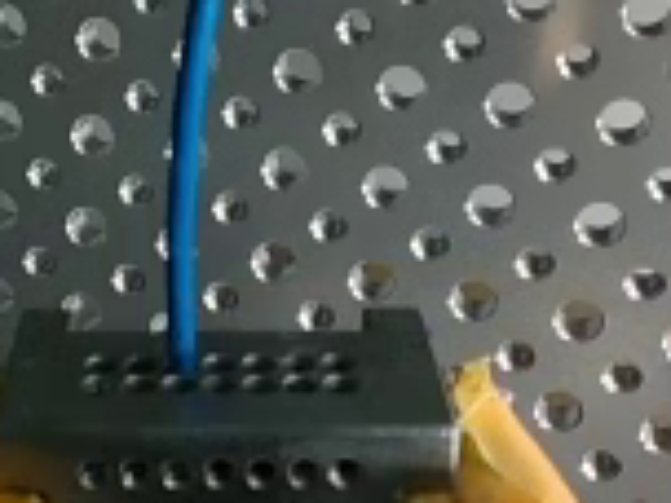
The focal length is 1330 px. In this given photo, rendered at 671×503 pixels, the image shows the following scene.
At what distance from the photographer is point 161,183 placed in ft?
0.873

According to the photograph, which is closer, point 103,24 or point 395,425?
point 395,425

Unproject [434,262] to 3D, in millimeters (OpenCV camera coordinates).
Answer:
(19, 2, 263)

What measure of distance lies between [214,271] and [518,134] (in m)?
0.067

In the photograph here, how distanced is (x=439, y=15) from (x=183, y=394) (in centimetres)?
14.4

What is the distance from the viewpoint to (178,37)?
10.02 inches

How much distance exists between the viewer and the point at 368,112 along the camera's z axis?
0.833 feet

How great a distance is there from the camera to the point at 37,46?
25.9 cm

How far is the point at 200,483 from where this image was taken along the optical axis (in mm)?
114

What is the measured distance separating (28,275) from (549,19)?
119 millimetres

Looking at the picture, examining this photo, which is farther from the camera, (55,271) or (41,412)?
(55,271)

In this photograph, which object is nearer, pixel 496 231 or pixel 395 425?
pixel 395 425

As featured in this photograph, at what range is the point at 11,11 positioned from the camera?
0.852ft

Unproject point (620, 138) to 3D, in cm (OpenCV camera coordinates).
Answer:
(5.2, -2.1, 24.9)

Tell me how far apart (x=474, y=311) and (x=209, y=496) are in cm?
15.9

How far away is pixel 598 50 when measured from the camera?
243 mm

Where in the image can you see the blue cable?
(205, 59)

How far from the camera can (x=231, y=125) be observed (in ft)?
0.852
